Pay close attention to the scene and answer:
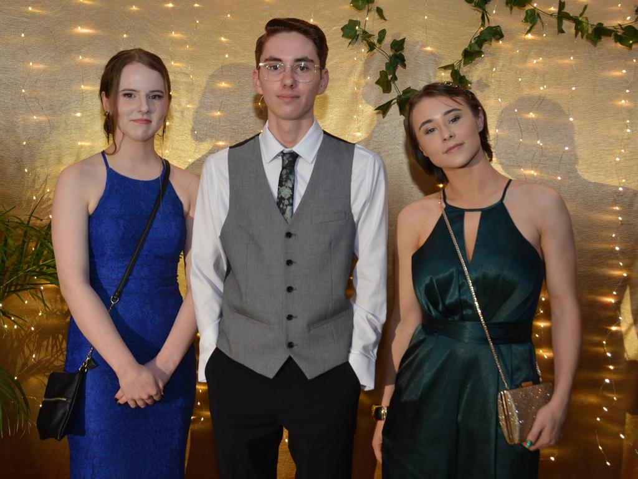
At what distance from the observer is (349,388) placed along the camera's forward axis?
1947 millimetres

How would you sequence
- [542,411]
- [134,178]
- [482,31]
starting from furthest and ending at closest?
[482,31] > [134,178] > [542,411]

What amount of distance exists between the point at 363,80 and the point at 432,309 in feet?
4.41

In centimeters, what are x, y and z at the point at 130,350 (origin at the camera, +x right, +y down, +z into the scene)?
(-65, 39, 219)

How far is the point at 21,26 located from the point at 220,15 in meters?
0.96

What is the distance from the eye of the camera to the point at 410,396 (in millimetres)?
2143

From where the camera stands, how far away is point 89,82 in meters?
3.06

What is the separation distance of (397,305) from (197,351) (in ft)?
4.04

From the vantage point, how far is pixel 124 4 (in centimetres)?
305

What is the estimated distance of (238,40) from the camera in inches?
121

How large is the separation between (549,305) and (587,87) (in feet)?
3.43

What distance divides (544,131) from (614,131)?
317mm

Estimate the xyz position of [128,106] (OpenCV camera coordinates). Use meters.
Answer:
(-0.67, -0.47, 2.22)

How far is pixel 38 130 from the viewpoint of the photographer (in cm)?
308

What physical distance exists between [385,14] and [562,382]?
6.12 ft

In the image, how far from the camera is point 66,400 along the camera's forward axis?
2.10 m

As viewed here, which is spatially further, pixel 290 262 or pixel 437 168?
pixel 437 168

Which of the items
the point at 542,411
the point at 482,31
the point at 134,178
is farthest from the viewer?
the point at 482,31

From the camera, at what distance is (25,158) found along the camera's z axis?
3088 mm

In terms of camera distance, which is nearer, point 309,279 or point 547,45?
point 309,279

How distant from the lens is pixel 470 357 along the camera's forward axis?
2.05 m

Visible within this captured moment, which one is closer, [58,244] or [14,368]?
[58,244]

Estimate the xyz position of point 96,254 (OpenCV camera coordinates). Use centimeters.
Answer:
(-77, 5, 220)
